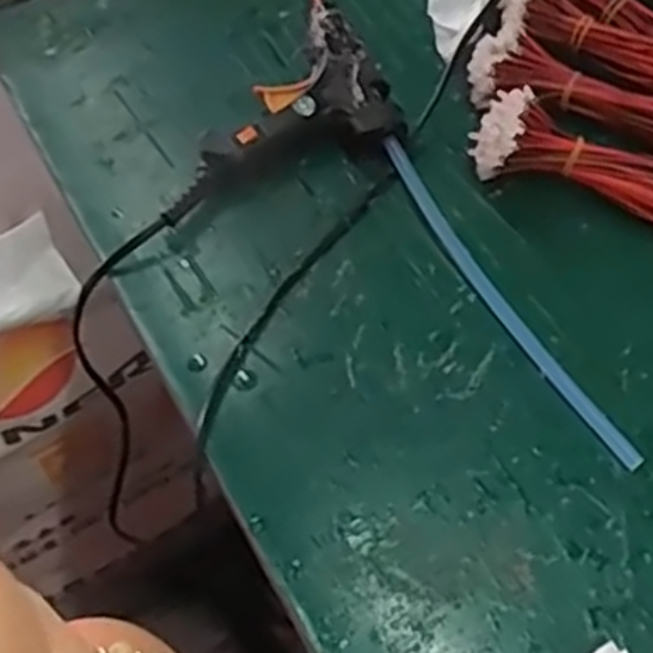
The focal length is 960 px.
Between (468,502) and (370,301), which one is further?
(370,301)

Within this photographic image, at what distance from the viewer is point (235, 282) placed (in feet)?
1.580

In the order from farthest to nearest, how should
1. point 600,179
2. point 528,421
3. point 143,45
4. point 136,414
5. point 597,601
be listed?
point 136,414, point 143,45, point 600,179, point 528,421, point 597,601

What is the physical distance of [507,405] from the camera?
17.30 inches

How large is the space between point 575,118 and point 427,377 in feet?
0.585

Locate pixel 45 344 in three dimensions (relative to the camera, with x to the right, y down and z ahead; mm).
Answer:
(-187, 12, 649)

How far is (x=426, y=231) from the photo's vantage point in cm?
48.9

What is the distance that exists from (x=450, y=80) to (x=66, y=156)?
0.216 m

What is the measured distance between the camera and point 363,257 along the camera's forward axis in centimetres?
48.4

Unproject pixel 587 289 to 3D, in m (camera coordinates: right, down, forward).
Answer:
(0.130, -0.018, 0.470)

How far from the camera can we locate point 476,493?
0.418 metres

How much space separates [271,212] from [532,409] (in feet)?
0.565

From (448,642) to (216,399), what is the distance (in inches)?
5.92

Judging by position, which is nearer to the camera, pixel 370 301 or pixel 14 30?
pixel 370 301

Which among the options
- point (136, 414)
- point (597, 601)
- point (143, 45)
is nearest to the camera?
point (597, 601)

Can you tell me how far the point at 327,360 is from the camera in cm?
45.5

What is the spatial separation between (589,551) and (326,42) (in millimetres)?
305

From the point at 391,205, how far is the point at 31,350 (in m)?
0.281

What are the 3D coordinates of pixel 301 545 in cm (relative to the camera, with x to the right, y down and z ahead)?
(-1.1, 9.2, 40.7)

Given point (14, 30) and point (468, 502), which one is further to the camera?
point (14, 30)

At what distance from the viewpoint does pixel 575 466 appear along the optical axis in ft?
1.378

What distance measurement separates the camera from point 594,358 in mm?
449

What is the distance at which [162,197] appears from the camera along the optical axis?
0.508 metres
